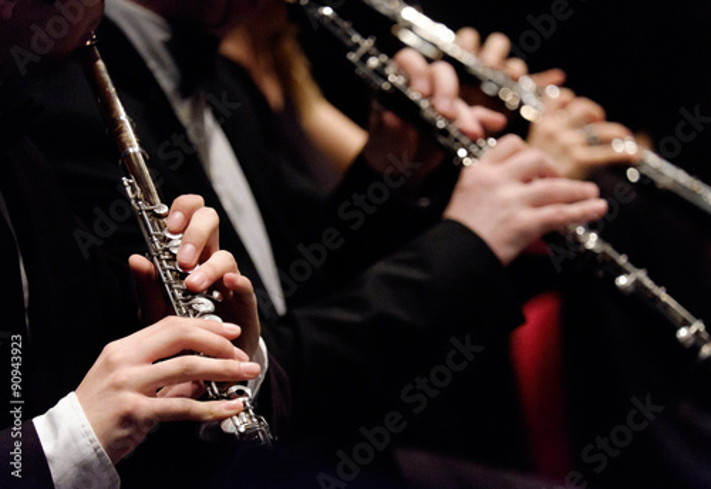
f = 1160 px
Question: How wide is the silver flute seen at <165, 242> where the fingers would close on it? (Unit: centimetres) No need to be exact.
Answer: 2 cm.

Question: What is the longest dimension of the silver flute seen at <165, 242>? (Unit: centimetres) No need to be exact.
Answer: 29 cm.

